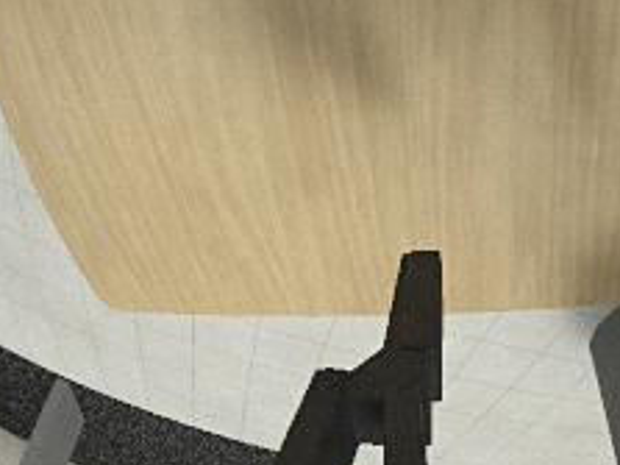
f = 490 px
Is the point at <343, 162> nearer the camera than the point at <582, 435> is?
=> yes
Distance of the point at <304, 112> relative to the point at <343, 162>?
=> 26 millimetres
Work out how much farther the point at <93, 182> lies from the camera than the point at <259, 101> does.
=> 47 millimetres
